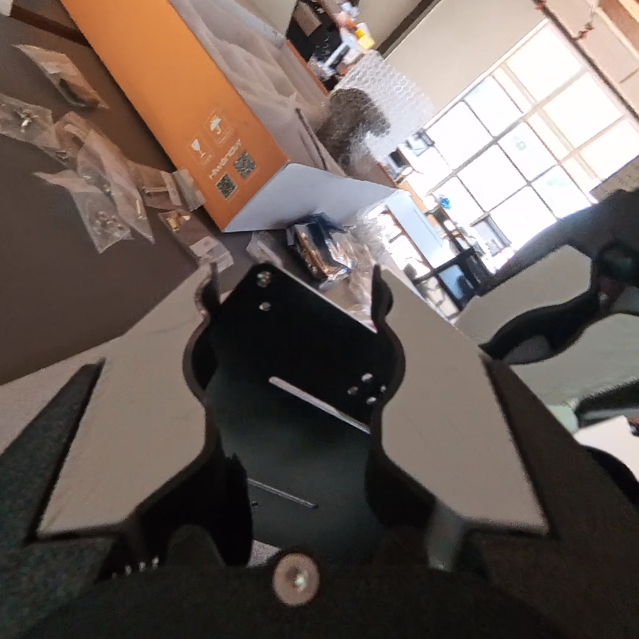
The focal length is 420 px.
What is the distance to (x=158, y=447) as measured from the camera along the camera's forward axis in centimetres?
7.2

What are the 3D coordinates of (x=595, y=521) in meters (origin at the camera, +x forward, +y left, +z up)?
(0.065, -0.041, -0.030)

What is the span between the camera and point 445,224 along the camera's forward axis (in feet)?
13.465

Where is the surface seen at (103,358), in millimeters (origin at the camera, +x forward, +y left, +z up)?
(91, 48, -8)

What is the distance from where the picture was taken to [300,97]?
547 millimetres

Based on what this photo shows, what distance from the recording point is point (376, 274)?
0.131 meters

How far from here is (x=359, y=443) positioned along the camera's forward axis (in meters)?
0.178

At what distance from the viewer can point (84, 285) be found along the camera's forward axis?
228 millimetres

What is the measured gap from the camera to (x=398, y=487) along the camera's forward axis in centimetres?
7.2

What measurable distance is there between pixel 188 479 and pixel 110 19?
43.5 cm

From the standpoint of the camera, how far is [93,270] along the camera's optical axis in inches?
9.40

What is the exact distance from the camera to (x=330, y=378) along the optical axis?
0.515 ft

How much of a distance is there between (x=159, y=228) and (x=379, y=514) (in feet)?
0.911

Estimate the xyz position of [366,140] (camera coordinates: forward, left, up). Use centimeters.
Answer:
(56.9, -6.3, 24.5)

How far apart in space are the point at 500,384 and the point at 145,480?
0.227ft
